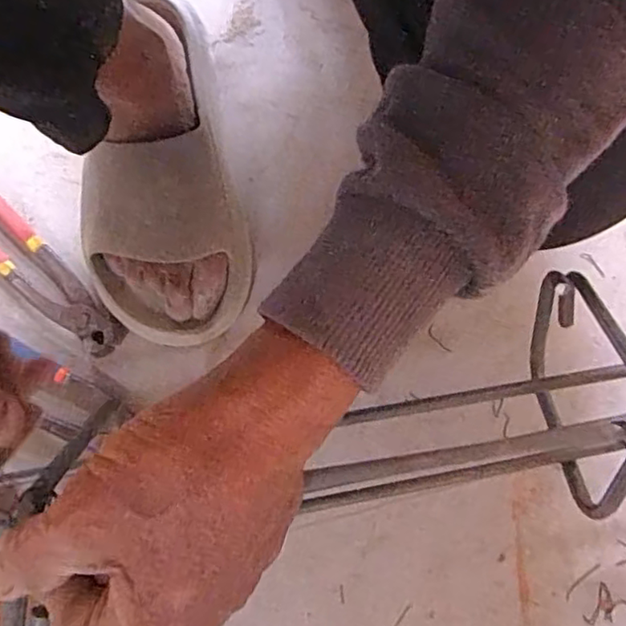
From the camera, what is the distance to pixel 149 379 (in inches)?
17.79

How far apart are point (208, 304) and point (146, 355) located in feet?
0.211

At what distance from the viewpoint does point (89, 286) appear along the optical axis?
0.454m

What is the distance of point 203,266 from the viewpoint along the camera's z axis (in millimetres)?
430

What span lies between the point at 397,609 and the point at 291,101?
383mm

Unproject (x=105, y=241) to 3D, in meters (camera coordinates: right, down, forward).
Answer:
(-0.144, -0.050, 0.422)

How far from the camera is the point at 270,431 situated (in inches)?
7.19

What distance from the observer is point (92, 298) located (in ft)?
1.488

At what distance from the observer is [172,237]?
41.4 centimetres

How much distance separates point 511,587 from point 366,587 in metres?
0.099

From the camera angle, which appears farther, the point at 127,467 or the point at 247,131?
the point at 247,131

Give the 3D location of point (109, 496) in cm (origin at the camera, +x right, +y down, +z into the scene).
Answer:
(-6.0, 5.3, 18.1)

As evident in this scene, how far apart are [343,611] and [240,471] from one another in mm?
287

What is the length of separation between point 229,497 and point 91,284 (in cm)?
31.6

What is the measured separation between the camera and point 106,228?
1.381ft

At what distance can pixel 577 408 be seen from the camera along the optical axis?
42.8 centimetres

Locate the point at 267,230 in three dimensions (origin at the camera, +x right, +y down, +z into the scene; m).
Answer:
(-0.035, -0.066, 0.477)

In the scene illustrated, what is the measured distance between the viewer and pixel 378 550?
0.421m
